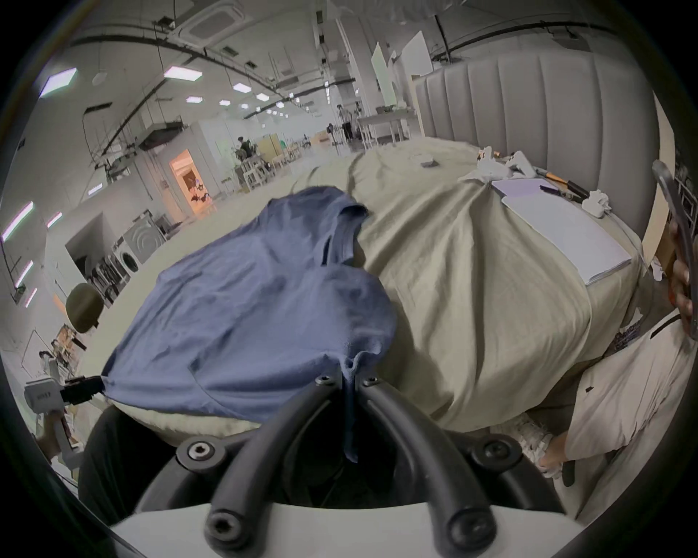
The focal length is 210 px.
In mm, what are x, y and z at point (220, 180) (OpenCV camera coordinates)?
(-4453, -3418, 5681)

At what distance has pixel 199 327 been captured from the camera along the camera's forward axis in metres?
0.24

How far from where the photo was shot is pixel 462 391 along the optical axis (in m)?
0.12

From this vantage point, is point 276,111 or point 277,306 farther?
point 276,111

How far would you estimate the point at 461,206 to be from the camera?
0.29m

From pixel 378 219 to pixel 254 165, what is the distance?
6.50 m

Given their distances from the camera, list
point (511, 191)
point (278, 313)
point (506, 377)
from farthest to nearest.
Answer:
point (511, 191)
point (278, 313)
point (506, 377)

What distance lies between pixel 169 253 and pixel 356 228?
944 millimetres

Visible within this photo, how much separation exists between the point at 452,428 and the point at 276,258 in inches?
12.58

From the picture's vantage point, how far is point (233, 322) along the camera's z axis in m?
0.23

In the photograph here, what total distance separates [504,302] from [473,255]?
6.8 cm

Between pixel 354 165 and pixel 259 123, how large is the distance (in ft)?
24.83

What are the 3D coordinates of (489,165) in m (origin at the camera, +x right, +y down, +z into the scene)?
(0.338, -0.273, 0.374)

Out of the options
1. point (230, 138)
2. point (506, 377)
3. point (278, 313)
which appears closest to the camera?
point (506, 377)

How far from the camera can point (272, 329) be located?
0.643 feet

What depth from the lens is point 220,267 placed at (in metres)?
0.37

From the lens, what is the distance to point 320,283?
0.615 feet

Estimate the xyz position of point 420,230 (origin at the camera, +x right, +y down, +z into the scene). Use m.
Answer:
(0.098, -0.066, 0.267)

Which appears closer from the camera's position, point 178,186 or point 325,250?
point 325,250

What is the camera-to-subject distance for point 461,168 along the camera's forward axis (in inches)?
16.74

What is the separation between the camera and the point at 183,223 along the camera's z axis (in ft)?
17.86

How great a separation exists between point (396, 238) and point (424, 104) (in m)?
1.00
